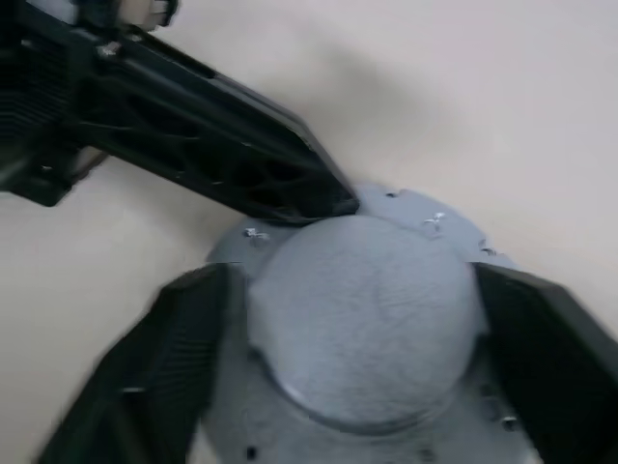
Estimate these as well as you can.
Input: Give the 3D distance separating pixel 302,304 and pixel 69,21.
Output: 78 millimeters
Input: how far is pixel 200,133 from pixel 246,108 in real life
Output: 12 millimeters
Input: Is the separation between pixel 283,145 and the camera under 70 millimeters? Write 1 for yes and 0 for no.
Output: 0
Input: How far into the scene is pixel 411,399, counting from the camera?
Output: 78 millimeters
Input: How far does pixel 200,133 lie from the point of view of this shot?
Output: 89 millimeters
Input: Q: distance between pixel 283,145 and pixel 220,441?
Output: 68 millimeters
